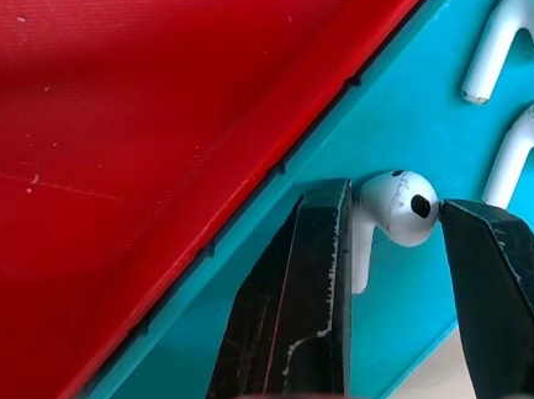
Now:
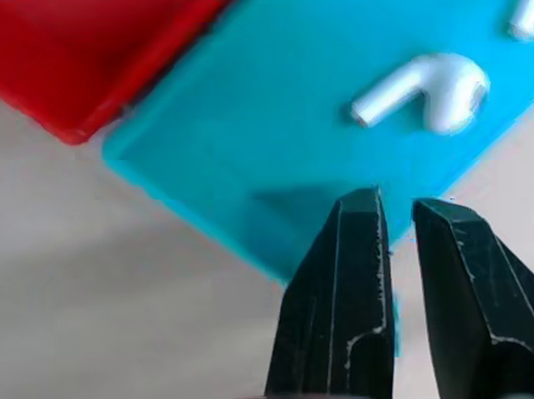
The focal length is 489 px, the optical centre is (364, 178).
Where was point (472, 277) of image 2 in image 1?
on the gripper
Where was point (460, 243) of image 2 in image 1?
on the gripper
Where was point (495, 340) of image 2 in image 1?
on the gripper
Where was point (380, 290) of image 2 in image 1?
on the gripper
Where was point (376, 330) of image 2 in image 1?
on the gripper
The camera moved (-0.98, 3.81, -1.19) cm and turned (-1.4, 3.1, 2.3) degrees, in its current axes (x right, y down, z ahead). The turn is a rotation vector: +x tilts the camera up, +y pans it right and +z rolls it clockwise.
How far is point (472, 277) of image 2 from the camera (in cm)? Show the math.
Same point in image 1: it moves with the camera, so can't triangulate
Estimated depth ≈ 7.0 cm
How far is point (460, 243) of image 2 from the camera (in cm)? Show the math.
Same point in image 1: it moves with the camera, so can't triangulate
Estimated depth ≈ 7.6 cm
